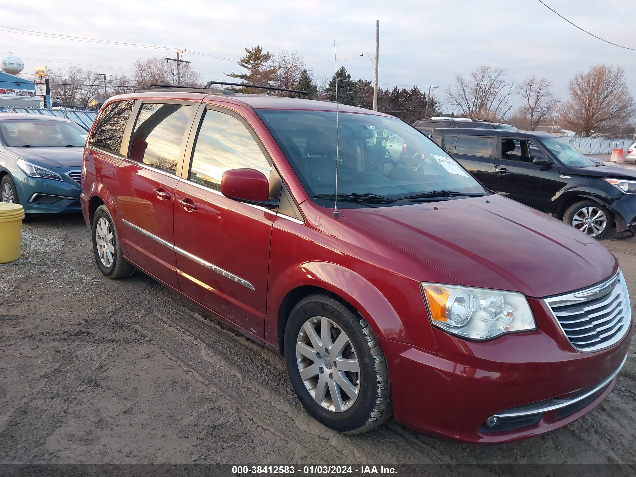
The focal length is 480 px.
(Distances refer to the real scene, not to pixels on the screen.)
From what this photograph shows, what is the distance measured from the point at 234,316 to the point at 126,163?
2.00m

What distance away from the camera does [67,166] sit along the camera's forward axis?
292 inches

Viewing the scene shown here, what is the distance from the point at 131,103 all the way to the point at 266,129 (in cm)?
220

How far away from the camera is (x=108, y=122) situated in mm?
5070

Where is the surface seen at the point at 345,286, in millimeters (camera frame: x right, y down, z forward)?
(139, 246, 2461)

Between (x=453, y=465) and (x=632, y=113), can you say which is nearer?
(x=453, y=465)

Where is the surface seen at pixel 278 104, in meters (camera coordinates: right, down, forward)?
(-0.29, -1.00, 3.60)

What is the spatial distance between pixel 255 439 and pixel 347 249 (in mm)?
1171

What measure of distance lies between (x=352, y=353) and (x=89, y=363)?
80.1 inches

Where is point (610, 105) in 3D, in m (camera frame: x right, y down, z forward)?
(29.62, -13.48, 48.88)

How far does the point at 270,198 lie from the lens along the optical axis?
2951 millimetres

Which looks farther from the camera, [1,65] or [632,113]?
[632,113]

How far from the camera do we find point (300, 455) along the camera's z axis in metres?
2.54

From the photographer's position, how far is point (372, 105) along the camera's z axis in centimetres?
5306

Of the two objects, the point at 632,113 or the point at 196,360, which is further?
the point at 632,113

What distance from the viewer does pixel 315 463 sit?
2.49 metres

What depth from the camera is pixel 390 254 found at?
7.82 ft

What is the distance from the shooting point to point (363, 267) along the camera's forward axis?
2.43m

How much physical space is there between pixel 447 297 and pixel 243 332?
161cm

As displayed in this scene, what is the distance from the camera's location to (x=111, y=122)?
498 cm

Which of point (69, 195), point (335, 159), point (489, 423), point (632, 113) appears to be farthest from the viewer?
point (632, 113)

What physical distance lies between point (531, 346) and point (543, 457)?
82 cm

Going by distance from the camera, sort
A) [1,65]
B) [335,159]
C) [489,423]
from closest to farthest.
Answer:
[489,423] < [335,159] < [1,65]
